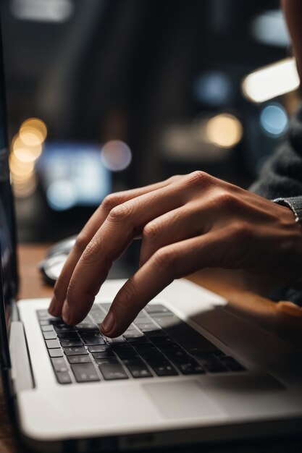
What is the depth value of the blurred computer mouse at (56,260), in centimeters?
110.4

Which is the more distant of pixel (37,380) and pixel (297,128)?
pixel (297,128)

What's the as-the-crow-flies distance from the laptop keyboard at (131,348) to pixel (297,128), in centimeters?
64.7

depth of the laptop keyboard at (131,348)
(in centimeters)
73.3

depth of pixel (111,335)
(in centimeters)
74.4

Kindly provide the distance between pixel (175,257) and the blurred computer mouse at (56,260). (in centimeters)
42.0

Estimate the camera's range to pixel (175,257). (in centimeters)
71.2

